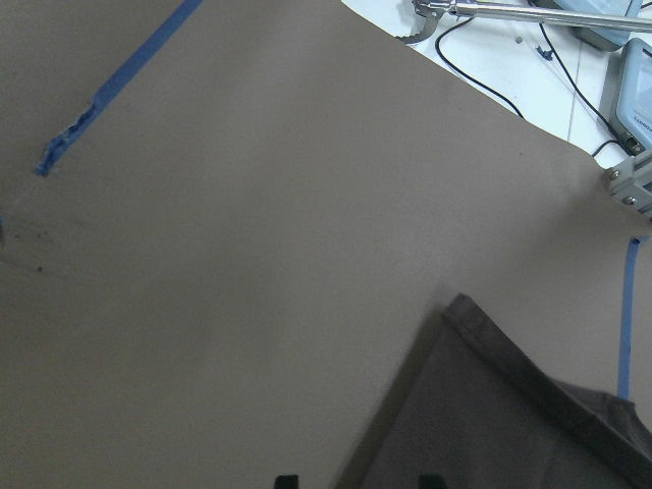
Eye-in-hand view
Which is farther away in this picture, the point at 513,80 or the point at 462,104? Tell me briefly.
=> That's the point at 513,80.
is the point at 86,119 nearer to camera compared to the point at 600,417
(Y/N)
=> Y
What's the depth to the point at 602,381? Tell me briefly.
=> 33.4 centimetres.
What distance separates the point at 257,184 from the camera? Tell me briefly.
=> Roughly 29.7 centimetres from the viewpoint.
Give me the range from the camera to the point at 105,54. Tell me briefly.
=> Roughly 29.5 centimetres.
